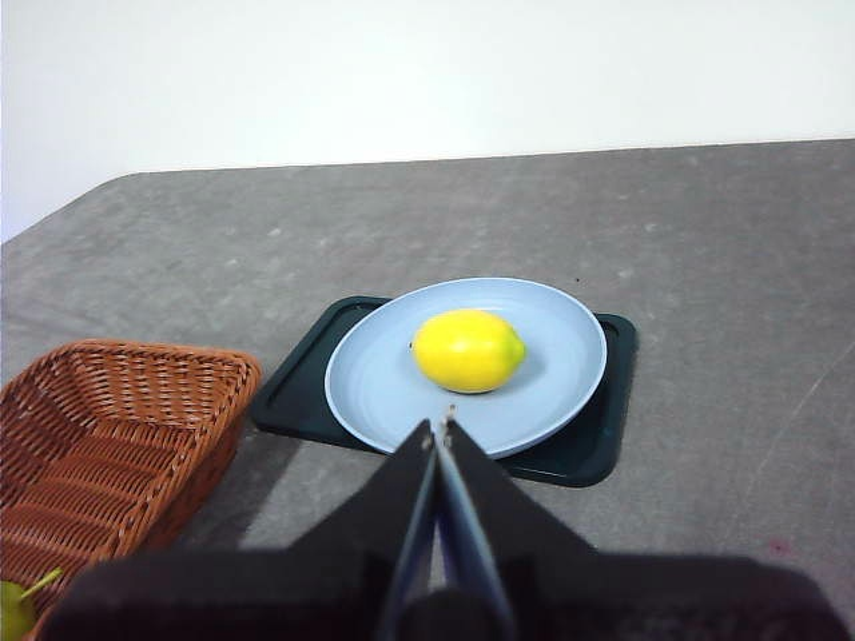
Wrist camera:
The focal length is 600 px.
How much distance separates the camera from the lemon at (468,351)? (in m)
It's about 0.384 meters away.

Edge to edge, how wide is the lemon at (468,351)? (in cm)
Maybe 6.6 centimeters.

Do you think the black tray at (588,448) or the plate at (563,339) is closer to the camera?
Closer: the black tray

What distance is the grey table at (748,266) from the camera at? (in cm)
Depth: 49.7 centimeters.

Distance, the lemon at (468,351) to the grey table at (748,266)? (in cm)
Just about 26.9 centimeters.

